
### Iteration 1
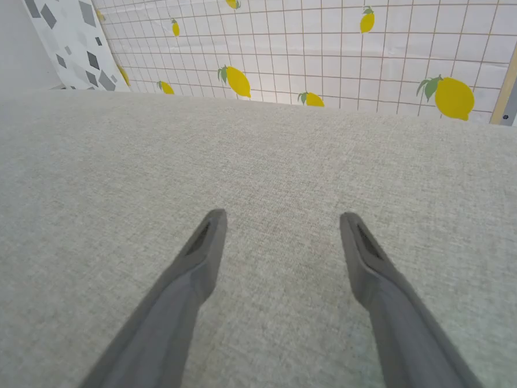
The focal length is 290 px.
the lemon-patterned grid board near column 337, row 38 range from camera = 24 inches
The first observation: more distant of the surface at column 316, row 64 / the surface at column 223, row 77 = the surface at column 223, row 77

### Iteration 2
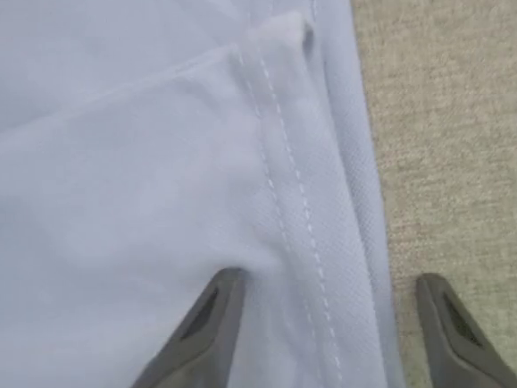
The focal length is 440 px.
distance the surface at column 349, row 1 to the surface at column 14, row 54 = 4 inches
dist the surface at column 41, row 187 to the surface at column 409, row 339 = 4 inches
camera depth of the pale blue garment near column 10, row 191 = 5 inches
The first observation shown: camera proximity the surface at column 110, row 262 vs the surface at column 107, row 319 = the surface at column 107, row 319

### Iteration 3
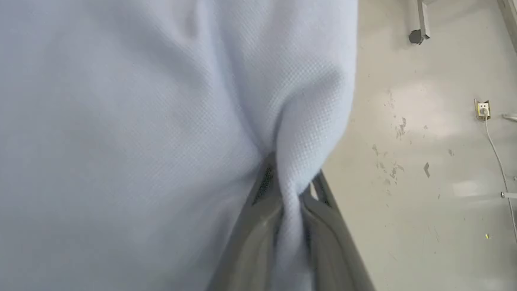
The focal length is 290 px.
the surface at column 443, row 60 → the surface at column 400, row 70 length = 17 inches
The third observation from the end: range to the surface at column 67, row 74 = 50 inches

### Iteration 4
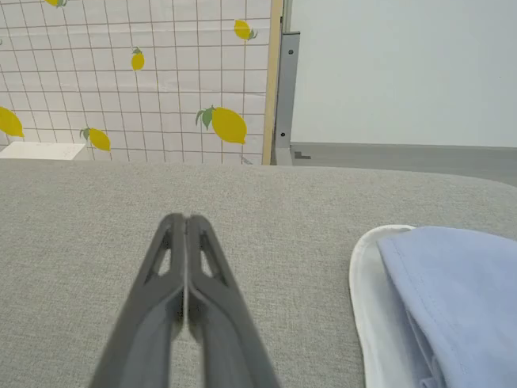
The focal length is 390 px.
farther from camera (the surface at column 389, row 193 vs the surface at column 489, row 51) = the surface at column 489, row 51
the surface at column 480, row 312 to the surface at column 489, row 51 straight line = 34 inches
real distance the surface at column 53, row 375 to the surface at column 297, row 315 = 6 inches
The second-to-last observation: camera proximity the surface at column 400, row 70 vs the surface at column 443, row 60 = the surface at column 400, row 70
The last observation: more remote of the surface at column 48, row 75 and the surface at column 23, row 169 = the surface at column 48, row 75
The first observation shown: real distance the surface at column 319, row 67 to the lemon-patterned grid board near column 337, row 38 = 3 inches
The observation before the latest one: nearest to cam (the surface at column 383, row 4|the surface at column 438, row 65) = the surface at column 383, row 4
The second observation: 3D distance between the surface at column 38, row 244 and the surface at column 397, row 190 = 4 inches
